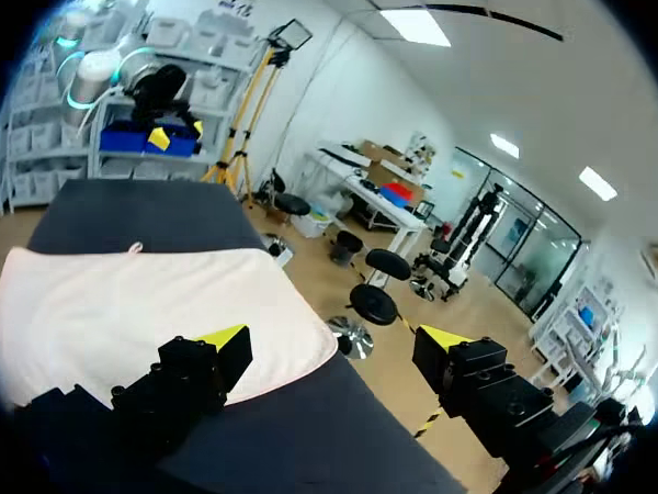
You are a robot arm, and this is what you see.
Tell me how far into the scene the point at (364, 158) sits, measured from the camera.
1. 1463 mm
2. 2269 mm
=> 2.
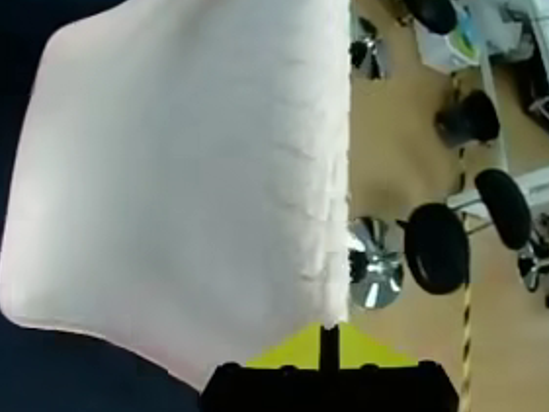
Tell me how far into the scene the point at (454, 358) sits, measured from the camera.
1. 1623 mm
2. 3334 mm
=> 1.
